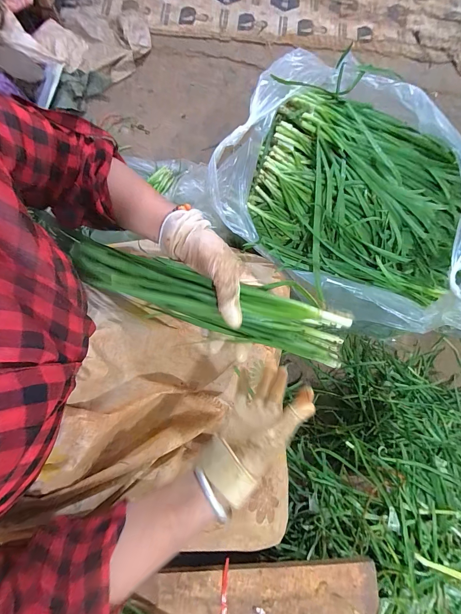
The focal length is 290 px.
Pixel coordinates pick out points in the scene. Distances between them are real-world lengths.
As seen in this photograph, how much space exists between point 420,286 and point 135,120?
121.4cm

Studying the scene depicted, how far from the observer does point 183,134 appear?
3.823 ft

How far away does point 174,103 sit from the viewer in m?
1.232

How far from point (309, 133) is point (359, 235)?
20.8 centimetres

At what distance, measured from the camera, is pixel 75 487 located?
0.316 meters

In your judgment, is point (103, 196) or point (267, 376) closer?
point (103, 196)

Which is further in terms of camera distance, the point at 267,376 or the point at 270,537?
the point at 270,537

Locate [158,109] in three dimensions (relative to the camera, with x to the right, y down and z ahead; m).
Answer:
(-0.302, -0.832, 1.237)

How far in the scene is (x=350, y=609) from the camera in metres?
0.419

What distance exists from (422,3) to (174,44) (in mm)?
1113

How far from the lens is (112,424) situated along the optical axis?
30.9 centimetres

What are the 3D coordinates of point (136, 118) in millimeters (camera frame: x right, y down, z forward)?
(-386, -781, 1214)

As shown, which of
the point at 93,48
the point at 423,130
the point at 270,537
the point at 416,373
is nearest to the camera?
the point at 270,537

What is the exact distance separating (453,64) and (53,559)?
1.967 meters

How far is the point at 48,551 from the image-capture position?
9.63 inches

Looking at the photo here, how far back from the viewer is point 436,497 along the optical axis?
55.0 cm

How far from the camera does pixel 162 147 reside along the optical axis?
1.192 meters

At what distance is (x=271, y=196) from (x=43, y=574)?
0.573 meters

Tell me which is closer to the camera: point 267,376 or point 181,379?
point 267,376

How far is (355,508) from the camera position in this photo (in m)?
0.550

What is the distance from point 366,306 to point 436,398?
1.871 feet

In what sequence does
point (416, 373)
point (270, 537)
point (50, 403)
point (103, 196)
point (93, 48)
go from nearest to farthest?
point (50, 403) → point (103, 196) → point (270, 537) → point (416, 373) → point (93, 48)

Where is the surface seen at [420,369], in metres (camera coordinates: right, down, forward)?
(0.611, 0.204, 0.939)
